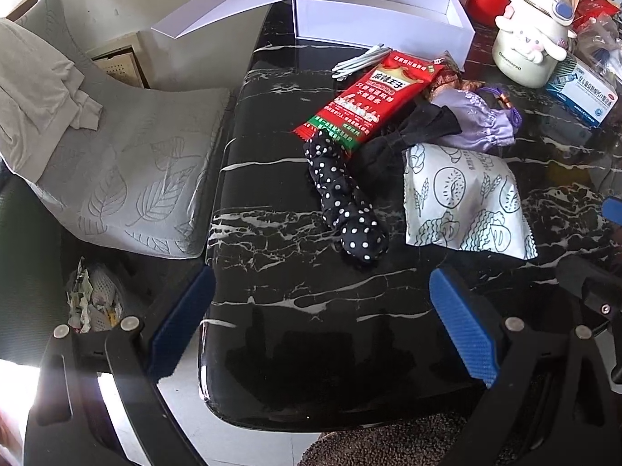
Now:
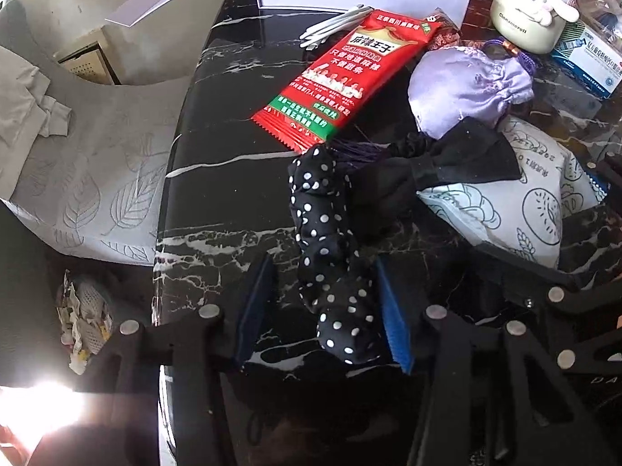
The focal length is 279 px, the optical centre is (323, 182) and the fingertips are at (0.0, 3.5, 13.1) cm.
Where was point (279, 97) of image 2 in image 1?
[316, 117]
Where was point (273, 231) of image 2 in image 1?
[309, 213]
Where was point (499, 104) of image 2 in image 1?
[485, 145]
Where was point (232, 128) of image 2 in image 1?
[277, 137]
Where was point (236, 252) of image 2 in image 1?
[281, 226]
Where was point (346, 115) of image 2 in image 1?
[366, 134]
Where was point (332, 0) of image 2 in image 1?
[357, 37]
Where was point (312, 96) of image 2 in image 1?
[341, 118]
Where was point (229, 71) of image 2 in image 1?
[273, 91]
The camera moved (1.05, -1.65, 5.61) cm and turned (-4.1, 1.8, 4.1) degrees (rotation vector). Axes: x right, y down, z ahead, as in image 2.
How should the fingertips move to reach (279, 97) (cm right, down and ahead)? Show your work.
Same point in image 1: (316, 117)
Lens distortion: small
Without the rotation = (316, 117) rotated by (4.1, -1.8, -4.1) degrees = (302, 96)
Parallax in x = 302 - 279 = 23 px
Pixels from centre = 302 - 323 = -21 px
Depth = (focal length · move right - pixels from centre · move ahead) / parallax = (279 · 1.05 - (-21) · 5.61) / 23 = (292.95 - (-117.81)) / 23 = 410.76 / 23 = 17.9 cm
Right of the camera ≈ -2.9 cm
Down from the camera ≈ -5.7 cm
From the fingertips = (right, down, depth) - fingertips = (-2.9, -5.7, 17.9) - (0.0, 3.5, 13.1) = (-2.9, -9.2, 4.8) cm
Between the fingers? no
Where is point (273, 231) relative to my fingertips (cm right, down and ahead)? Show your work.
Same point in image 1: (309, 213)
Lens distortion: small
Without the rotation = (309, 213) rotated by (4.1, -1.8, -4.1) degrees = (302, 194)
Parallax in y = 194 - 231 = -37 px
Pixels from centre = 194 - 182 = 12 px
Depth = (focal length · move down - pixels from centre · move ahead) / parallax = (279 · (-1.65) - 12 · 5.61) / (-37) = (-460.35 - 67.32) / (-37) = -527.67 / (-37) = 14.3 cm
Right of the camera = (x - centre x) · depth / focal length = (273 - 323) · 14.3 / 279 = -2.6 cm
Down from the camera = (y - centre y) · depth / focal length = (231 - 182) · 14.3 / 279 = 2.5 cm
From the fingertips = (right, down, depth) - fingertips = (-2.6, 2.5, 14.3) - (0.0, 3.5, 13.1) = (-2.6, -1.0, 1.2) cm
Between the fingers? maybe
